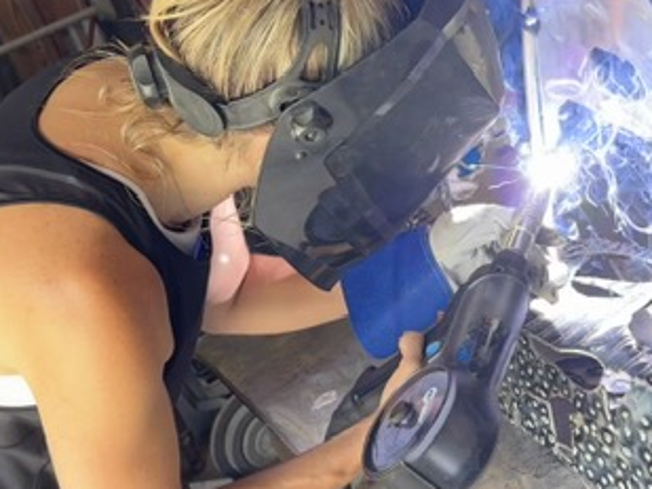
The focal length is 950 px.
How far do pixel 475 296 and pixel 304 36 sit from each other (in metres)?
0.46

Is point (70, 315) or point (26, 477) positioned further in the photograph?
point (26, 477)

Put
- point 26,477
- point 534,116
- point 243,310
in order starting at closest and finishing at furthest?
point 26,477 → point 534,116 → point 243,310

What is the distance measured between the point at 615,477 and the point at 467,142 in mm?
561

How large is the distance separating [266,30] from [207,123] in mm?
148

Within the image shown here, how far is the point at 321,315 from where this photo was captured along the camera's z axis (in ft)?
6.82

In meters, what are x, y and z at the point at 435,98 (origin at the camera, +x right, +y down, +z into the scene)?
(0.15, -0.20, 1.31)

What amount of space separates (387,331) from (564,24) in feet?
2.65

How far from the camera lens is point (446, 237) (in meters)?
1.71

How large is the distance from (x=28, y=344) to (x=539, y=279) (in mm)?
792

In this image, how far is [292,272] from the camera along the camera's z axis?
210cm

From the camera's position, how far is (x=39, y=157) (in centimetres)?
132

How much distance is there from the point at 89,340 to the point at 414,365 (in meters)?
0.53

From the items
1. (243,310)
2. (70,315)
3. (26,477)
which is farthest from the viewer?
(243,310)

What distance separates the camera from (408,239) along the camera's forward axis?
5.81 ft

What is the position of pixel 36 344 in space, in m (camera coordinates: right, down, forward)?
(-0.35, 0.12, 1.19)

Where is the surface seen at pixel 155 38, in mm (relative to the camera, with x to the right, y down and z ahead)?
(-228, -276, 1287)

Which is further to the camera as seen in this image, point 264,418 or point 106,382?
point 264,418

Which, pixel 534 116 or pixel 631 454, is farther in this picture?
pixel 534 116

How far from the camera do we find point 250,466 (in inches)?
129

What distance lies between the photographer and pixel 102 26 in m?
3.79

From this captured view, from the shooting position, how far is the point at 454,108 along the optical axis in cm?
134

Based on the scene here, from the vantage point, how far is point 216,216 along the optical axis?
1802mm
